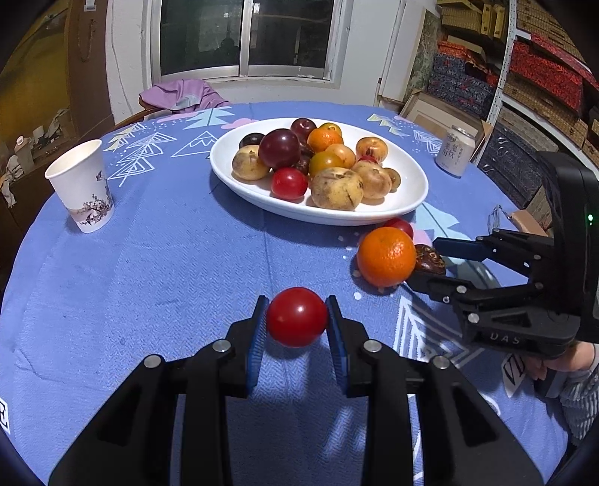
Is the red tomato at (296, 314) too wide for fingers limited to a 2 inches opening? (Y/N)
N.

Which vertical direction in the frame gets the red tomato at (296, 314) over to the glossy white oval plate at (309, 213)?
Up.

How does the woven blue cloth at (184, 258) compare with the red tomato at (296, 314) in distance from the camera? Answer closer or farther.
Farther.

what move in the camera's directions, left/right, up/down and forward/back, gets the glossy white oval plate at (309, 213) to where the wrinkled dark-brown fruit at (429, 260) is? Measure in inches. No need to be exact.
4 inches right; 1 inch down; 0 inches back.

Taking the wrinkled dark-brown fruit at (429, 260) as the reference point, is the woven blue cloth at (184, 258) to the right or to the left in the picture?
Left.

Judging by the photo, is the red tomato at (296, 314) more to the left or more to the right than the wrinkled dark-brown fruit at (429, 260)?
Left.

